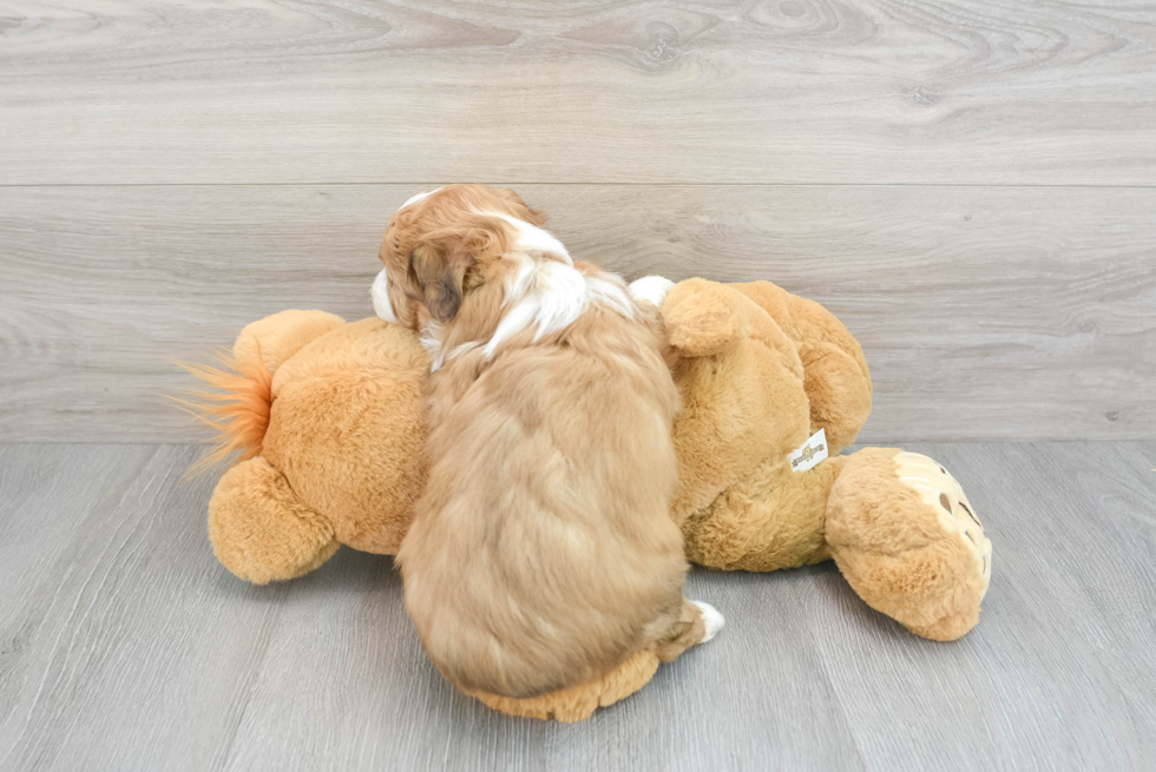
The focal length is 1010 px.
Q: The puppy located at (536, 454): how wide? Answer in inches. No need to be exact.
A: 5 in
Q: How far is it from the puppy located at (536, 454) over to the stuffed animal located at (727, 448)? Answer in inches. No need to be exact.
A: 6 in
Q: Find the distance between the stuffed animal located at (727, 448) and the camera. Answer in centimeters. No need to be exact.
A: 61 cm
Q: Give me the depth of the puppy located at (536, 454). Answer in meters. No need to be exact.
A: 0.51 m
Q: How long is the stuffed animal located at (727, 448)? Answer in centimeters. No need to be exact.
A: 46 cm
